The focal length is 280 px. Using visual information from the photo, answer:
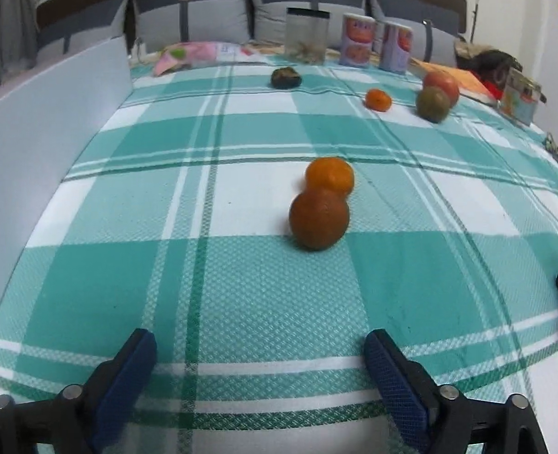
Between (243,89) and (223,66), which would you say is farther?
(223,66)

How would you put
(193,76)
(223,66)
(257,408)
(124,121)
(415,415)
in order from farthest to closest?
(223,66) > (193,76) > (124,121) > (257,408) > (415,415)

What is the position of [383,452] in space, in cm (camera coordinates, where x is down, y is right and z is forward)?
(8.4, 4.3, 7.7)

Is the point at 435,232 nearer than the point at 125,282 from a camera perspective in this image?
No

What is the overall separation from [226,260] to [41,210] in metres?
0.164

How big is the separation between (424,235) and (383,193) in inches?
1.69

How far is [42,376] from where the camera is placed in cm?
8.4

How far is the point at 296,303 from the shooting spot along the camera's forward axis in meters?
0.125

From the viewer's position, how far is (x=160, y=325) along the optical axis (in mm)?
113

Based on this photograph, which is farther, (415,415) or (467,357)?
(467,357)

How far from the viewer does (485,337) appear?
0.111 metres

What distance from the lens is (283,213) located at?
0.169m

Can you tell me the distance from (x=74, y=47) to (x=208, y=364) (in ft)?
5.125

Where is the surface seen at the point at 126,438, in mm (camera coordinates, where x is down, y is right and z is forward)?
(80, -58, 75)

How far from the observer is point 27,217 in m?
0.145

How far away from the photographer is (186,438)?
79mm

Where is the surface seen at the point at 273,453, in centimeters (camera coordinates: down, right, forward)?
(8.0, 0.0, 7.8)

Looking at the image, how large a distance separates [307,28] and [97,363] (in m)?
0.575

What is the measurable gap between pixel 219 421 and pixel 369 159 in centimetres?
20.9

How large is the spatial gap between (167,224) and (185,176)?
0.049 meters

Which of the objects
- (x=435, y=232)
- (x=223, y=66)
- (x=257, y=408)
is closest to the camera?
(x=257, y=408)

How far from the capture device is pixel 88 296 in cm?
12.0

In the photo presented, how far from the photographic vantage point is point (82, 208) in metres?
0.169
